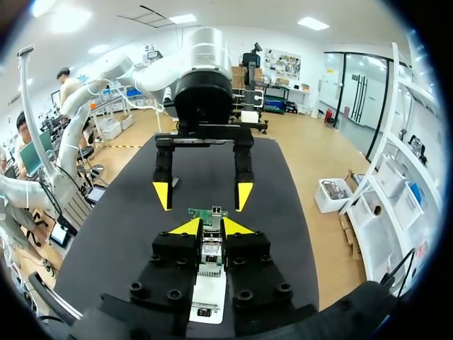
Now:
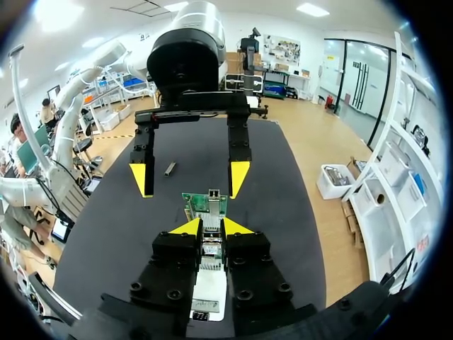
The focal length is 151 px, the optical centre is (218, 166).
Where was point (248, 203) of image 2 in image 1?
[248, 217]
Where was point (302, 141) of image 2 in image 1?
[301, 156]
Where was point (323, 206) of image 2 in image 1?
[321, 219]
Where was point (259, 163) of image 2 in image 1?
[259, 179]
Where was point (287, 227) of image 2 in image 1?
[284, 238]
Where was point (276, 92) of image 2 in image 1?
[276, 107]
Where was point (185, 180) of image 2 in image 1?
[190, 195]
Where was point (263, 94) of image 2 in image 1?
[264, 109]
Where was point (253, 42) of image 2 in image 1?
[254, 58]
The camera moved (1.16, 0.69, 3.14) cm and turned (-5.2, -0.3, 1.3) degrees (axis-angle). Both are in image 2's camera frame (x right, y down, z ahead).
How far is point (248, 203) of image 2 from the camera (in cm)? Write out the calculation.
Same point in image 1: (248, 217)
Lens distortion: small
With the camera's turn undone = (248, 217) rotated by (5.2, 0.3, -1.3) degrees = (249, 202)
Shift in x = 249 - 248 = 1 px, too small to triangulate
Estimated depth: about 35.9 cm
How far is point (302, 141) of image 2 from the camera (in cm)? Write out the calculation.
Same point in image 1: (301, 156)
Lens distortion: too large to triangulate
Estimated depth: about 193.2 cm
